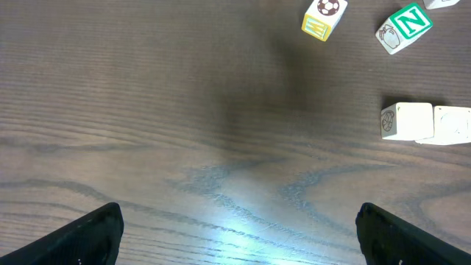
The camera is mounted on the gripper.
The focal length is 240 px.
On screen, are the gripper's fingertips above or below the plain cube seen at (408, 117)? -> below
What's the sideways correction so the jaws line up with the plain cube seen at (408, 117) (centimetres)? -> 15.0 cm to the right
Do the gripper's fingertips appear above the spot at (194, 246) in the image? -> yes
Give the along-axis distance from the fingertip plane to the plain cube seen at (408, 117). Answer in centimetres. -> approx. 12.2 cm
